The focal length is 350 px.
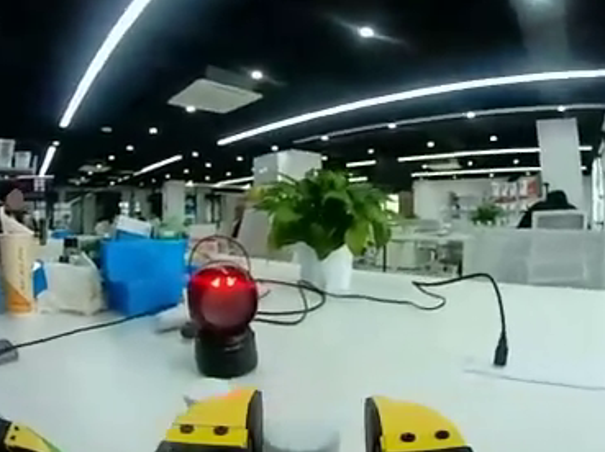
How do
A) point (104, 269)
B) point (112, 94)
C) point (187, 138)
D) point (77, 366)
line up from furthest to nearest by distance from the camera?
point (187, 138), point (112, 94), point (104, 269), point (77, 366)

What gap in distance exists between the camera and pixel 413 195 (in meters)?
5.042

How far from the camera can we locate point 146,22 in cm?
270.5

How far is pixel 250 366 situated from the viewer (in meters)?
0.399

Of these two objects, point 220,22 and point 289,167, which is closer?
point 220,22

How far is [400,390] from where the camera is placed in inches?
13.56

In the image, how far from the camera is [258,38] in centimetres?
314.6

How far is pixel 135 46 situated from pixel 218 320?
3.827 m

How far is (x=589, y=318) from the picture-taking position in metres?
0.465

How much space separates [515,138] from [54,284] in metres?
5.686

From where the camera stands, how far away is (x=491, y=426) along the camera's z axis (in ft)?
0.802

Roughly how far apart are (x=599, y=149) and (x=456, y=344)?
606.3cm

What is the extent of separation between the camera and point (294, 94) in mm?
4289

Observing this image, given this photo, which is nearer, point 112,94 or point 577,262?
point 577,262

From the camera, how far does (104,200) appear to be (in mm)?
5939

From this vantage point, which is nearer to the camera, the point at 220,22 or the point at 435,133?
the point at 220,22

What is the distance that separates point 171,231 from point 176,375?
34.5 cm

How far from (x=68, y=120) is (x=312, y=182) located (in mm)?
5268

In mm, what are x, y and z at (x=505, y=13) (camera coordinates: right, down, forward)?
(1797, -1947, 2300)

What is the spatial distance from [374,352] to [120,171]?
6591 millimetres

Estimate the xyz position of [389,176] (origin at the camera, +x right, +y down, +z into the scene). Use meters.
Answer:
(1.311, -0.761, 5.096)

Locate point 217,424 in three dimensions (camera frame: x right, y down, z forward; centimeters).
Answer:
(-2.5, 5.5, 8.3)

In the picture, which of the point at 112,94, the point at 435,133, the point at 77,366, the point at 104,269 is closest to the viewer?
the point at 77,366
